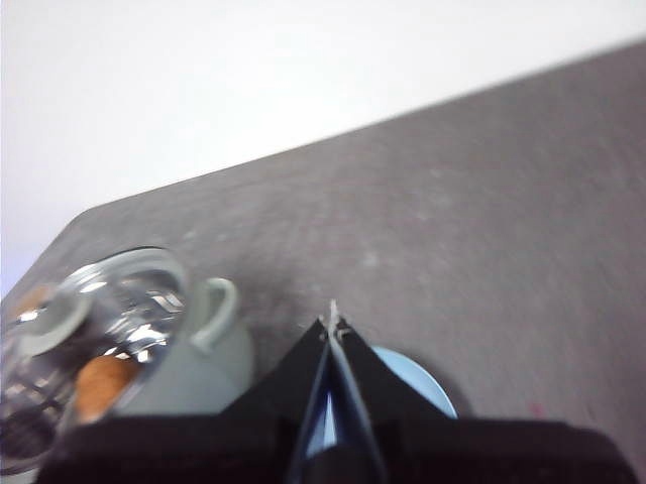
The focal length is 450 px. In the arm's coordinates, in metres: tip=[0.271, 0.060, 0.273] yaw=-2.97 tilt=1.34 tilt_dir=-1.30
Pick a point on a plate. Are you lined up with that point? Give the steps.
Plate: pixel (429, 387)
Going straight down, the gripper lands: below the picture
Gap right in the picture ≈ 0.000 m
Gap up in the picture ≈ 0.138 m
Picture right, in the arm's axes = (cos(yaw), sin(yaw)) = (cos(-2.97), sin(-2.97)) = (-0.985, -0.171)
Picture up, in the arm's axes = (-sin(yaw), cos(yaw)) = (0.171, -0.985)
Move = gap right * picture right + gap up * picture up = 0.000 * (-0.985, -0.171) + 0.138 * (0.171, -0.985) = (0.024, -0.136) m
New position = tip + move = (0.271, 0.060) + (0.024, -0.136) = (0.295, -0.076) m
Length of the move = sqrt(0.024^2 + (-0.136)^2) = 0.138 m
Lined up (within 0.02 m)? 0.138 >= 0.02, so no
